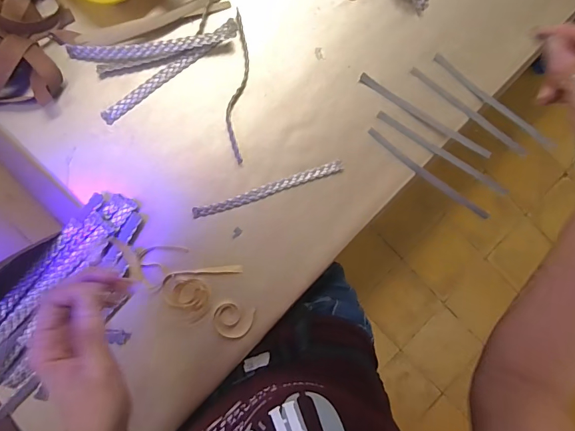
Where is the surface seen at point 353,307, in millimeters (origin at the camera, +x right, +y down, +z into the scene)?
(86, 121, 526)

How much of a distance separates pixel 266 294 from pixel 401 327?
89.3 centimetres

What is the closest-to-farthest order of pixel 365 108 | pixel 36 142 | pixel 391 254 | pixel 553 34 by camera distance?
pixel 553 34 < pixel 36 142 < pixel 365 108 < pixel 391 254

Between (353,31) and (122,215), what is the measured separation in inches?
12.85

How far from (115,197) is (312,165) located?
0.215 metres

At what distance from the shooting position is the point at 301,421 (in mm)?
248

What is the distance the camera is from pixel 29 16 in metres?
0.371

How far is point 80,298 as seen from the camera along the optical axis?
254mm

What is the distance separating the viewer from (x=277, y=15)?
0.435 meters

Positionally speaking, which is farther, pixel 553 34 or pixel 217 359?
pixel 217 359

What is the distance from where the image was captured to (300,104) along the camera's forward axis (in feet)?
1.438

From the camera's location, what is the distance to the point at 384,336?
121.0cm

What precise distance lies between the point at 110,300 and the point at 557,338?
355 mm

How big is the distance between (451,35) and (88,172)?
0.437 m

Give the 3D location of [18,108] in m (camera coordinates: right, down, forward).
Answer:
(-0.274, -0.109, 0.377)

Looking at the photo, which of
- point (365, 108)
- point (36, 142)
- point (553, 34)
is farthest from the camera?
point (365, 108)

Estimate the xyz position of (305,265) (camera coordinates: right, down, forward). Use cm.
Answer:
(1.9, 5.5, 43.6)

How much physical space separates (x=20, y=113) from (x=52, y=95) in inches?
1.57

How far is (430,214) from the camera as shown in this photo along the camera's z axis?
47.92 inches

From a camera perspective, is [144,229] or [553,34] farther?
[144,229]

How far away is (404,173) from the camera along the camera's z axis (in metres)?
0.463

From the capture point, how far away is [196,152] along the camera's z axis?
0.415 m

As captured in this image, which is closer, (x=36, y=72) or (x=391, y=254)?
(x=36, y=72)
